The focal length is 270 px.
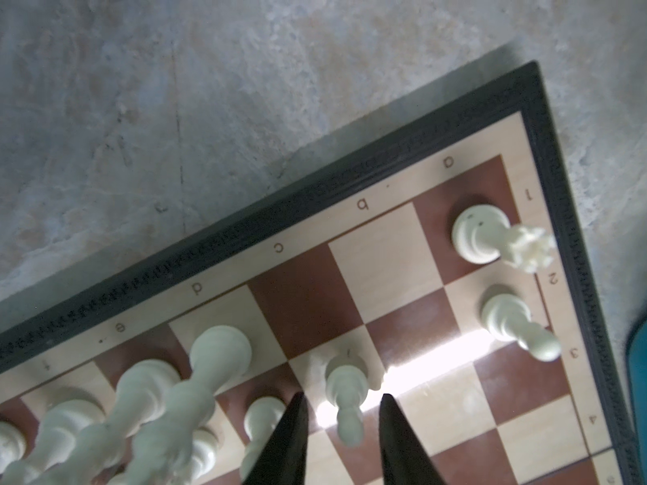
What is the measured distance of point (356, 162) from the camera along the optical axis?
0.088 meters

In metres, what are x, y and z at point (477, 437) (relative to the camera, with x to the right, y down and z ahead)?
(0.063, 0.074, 0.105)

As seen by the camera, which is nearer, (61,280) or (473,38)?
(473,38)

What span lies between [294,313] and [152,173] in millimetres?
70

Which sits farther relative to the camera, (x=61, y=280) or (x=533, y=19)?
(x=61, y=280)

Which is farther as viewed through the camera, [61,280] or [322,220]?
[61,280]

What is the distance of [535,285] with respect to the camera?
9.3 cm

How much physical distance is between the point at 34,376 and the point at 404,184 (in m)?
0.146

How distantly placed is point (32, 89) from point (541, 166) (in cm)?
17.3

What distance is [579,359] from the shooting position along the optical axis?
9.8 centimetres

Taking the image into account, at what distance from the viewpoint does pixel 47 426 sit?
101 mm

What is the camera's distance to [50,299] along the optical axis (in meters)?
0.116

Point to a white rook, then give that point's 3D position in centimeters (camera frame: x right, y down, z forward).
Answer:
(478,235), at (4.8, -0.2, 8.1)

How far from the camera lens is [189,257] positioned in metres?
0.096

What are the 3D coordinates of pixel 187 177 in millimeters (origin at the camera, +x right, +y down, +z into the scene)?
(-49, -22, 105)

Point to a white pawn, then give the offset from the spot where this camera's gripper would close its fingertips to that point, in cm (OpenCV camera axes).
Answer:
(348,390), offset (0.3, -0.6, -0.1)

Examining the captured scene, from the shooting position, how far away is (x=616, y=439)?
4.06 inches

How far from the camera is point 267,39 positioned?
0.095m
